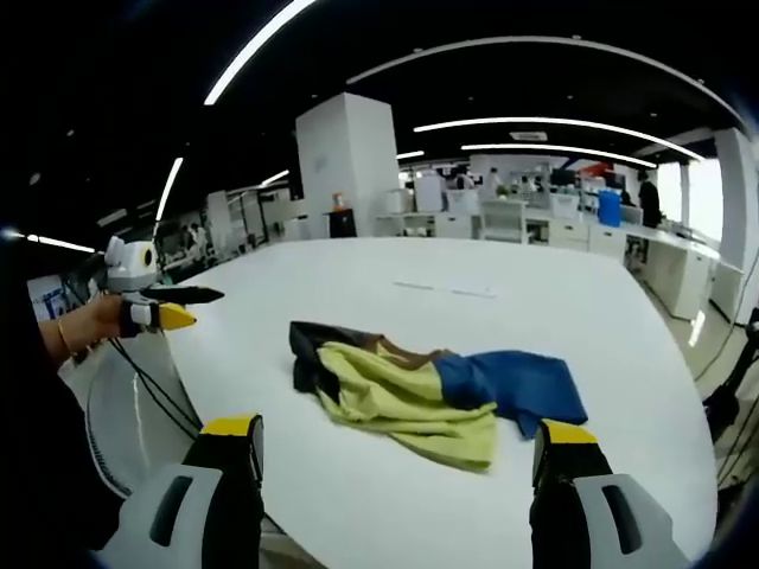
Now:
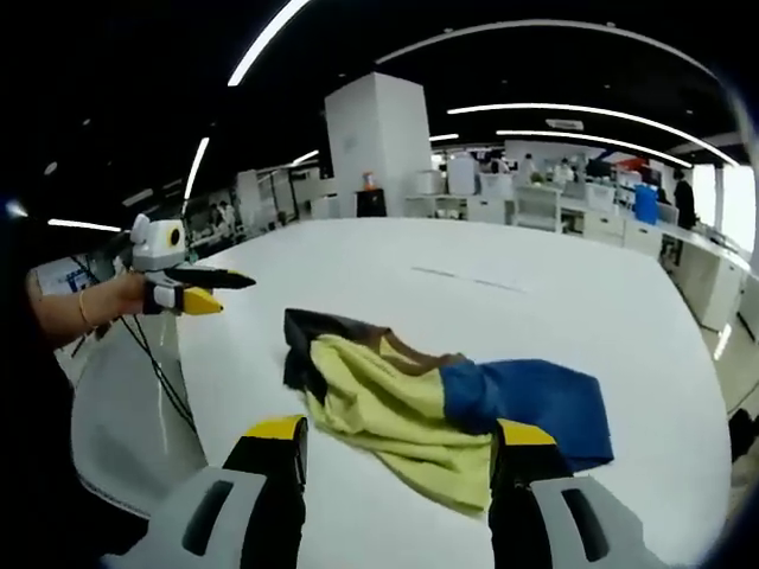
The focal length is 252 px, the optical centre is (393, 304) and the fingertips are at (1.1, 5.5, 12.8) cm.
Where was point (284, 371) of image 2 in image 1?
[293, 378]
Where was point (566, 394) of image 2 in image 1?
[540, 374]
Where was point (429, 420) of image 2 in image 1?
[430, 402]
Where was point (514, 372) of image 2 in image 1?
[496, 361]
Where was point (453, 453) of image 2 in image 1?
[454, 425]
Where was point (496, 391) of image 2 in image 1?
[482, 376]
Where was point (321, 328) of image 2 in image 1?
[326, 337]
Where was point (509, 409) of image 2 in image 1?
[496, 389]
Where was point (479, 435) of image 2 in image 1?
[473, 409]
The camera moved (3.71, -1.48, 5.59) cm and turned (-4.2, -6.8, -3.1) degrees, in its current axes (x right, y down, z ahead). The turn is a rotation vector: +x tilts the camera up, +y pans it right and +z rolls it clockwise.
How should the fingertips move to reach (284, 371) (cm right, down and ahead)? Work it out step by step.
Same point in image 1: (293, 378)
Lens distortion: small
With the camera's turn undone = (293, 378) rotated by (4.2, 6.8, 3.1) degrees = (325, 351)
Shift in x = 325 − 284 = 41 px
Pixels from centre = 325 − 393 = -68 px
Depth = (focal length × move right − pixels from centre × move ahead) / shift = (252 × 3.71 − (-68) × 5.59) / 41 = (934.92 − (-380.12)) / 41 = 1315.04 / 41 = 32.1 cm
Right of the camera ≈ -15.3 cm
Down from the camera ≈ 9.4 cm
From the fingertips = (right, down, depth) − fingertips = (-15.3, 9.4, 32.1) − (1.1, 5.5, 12.8) = (-16.4, 3.9, 19.3) cm
Between the fingers? no
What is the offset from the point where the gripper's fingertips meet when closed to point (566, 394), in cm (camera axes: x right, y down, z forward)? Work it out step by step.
Same point in image 1: (540, 374)
Lens distortion: too large to triangulate
Estimated depth ≈ 21.5 cm
Right of the camera ≈ 18.9 cm
Down from the camera ≈ 9.8 cm
From the fingertips = (right, down, depth) − fingertips = (18.9, 9.8, 21.5) − (1.1, 5.5, 12.8) = (17.8, 4.3, 8.7) cm
Between the fingers? no
